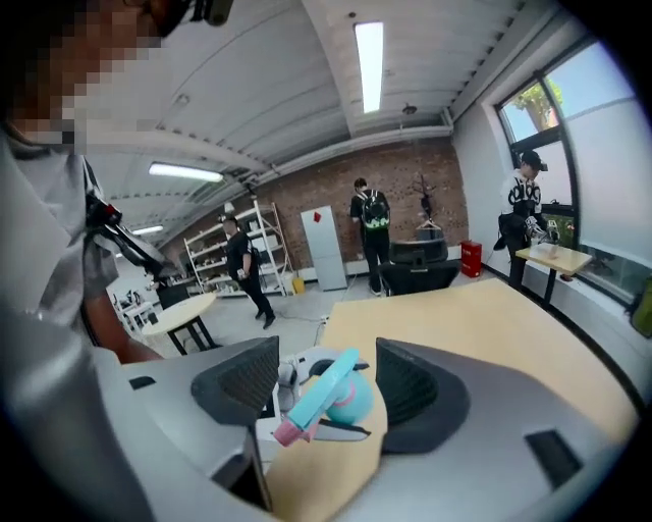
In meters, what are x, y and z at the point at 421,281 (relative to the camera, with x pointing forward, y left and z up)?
(0.862, -0.597, -0.105)

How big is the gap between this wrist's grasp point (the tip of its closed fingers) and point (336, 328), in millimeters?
650

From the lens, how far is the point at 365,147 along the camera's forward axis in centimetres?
236.2

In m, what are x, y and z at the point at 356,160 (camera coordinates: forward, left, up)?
(2.624, -0.611, 2.007)

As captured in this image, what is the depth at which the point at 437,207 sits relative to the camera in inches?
98.22

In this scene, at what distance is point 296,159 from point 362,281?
8.475 feet

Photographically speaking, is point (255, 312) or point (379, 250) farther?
point (255, 312)

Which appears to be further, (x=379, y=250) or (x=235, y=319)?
(x=235, y=319)

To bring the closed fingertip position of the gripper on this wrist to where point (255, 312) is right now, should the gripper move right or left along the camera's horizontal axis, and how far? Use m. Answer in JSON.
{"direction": "left", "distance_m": 1.330}

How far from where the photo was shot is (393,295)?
1112 millimetres

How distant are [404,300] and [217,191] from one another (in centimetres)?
381.5

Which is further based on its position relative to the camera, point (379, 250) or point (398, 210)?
point (398, 210)

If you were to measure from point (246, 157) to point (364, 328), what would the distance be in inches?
127.56

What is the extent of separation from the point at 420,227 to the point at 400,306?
2457mm

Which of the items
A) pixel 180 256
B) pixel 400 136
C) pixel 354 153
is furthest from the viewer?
pixel 180 256

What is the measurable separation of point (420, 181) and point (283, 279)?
3.287 m

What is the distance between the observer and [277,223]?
10.848 feet

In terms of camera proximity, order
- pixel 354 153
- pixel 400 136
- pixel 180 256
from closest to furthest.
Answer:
1. pixel 400 136
2. pixel 354 153
3. pixel 180 256

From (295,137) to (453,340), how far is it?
324.1 cm

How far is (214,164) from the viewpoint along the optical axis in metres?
2.193

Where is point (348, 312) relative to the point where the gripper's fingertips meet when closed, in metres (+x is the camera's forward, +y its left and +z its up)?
(0.698, -0.139, -0.203)

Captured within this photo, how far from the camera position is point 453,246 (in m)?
2.611

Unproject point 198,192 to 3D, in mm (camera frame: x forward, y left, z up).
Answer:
(2649, 2756, 1589)

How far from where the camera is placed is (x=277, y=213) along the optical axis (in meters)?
3.334

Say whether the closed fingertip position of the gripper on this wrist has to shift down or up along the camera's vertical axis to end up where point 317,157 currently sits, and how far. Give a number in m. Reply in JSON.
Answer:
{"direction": "up", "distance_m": 1.964}

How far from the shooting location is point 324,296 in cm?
280.3

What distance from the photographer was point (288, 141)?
2.315 metres
